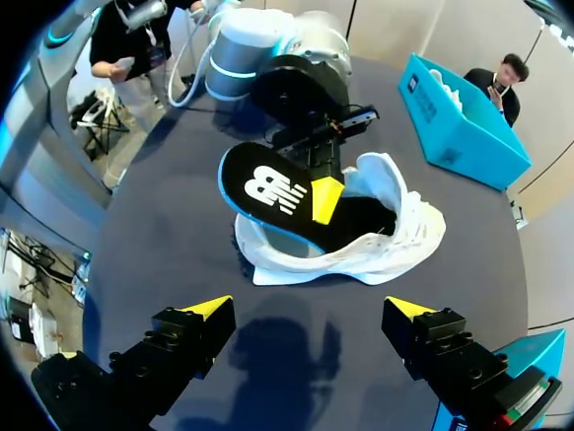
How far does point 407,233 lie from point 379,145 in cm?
24.4

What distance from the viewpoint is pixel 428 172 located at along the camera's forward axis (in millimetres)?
350

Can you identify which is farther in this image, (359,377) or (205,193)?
(205,193)

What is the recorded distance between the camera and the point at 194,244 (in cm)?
28.0

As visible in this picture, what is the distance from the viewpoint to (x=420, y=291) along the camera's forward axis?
0.246 m

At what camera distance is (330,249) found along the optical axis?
0.576 feet

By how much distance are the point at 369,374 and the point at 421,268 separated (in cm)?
17.6

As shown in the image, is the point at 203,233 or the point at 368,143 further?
the point at 368,143

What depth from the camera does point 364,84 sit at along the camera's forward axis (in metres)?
0.501

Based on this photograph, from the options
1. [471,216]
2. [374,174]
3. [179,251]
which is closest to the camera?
[374,174]

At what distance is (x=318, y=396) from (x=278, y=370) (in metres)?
0.065

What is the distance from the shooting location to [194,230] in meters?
0.290

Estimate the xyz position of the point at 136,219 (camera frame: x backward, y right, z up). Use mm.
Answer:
(-297, -267, -3)

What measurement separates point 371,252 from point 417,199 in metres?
0.094

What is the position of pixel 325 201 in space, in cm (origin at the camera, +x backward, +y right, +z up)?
(-16.9, 3.2, 1.2)

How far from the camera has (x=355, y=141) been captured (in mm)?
375

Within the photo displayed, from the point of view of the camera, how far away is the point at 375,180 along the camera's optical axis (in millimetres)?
184
